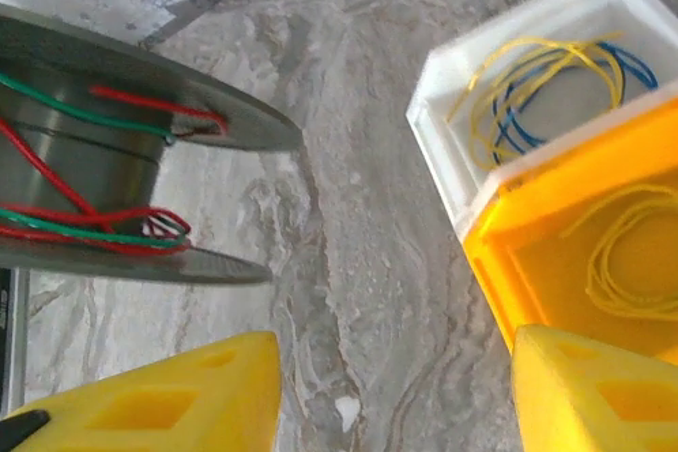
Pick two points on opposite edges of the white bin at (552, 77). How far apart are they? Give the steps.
Physical size ≈ 18.4 cm
Edges: (425, 159), (665, 6)
Size in the image = √((665 - 425)² + (159 - 6)²) = 285 px
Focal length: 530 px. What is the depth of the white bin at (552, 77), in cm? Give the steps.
Distance = focal length · physical size / size in the image = 530 · 18.4 / 285 = 34.2 cm
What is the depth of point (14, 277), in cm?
56.9
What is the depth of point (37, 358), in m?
0.496
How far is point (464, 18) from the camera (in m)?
0.495
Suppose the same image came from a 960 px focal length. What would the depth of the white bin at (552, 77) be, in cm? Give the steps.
Distance = focal length · physical size / size in the image = 960 · 18.4 / 285 = 62.0 cm
